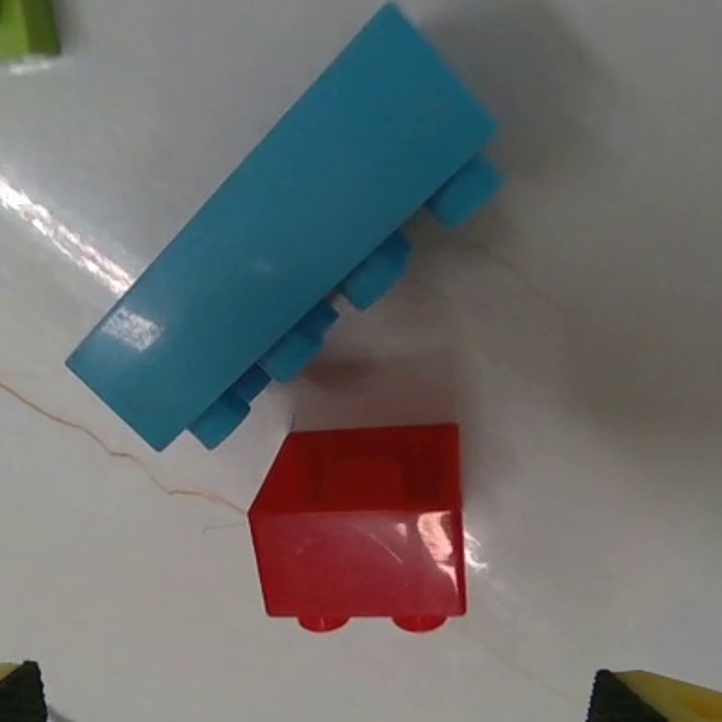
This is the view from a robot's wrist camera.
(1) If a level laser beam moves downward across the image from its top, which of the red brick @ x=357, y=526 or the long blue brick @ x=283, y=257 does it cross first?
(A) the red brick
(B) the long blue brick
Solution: (B)
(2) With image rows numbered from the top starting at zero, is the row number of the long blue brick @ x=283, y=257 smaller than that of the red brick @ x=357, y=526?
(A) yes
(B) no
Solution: (A)
